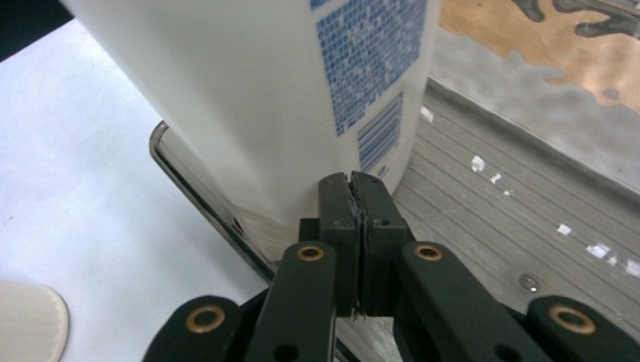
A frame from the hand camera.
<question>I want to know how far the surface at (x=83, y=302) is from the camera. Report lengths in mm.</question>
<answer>167 mm.</answer>
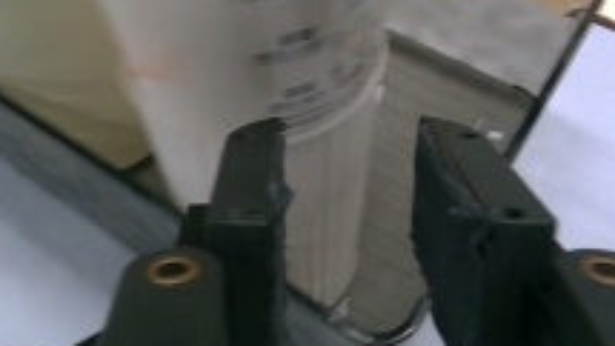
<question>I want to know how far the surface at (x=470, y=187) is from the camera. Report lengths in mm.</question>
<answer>84 mm.</answer>
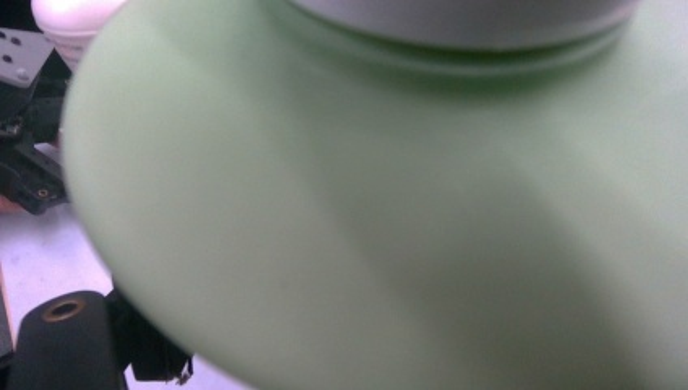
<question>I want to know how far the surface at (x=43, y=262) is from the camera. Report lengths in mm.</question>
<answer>270 mm.</answer>
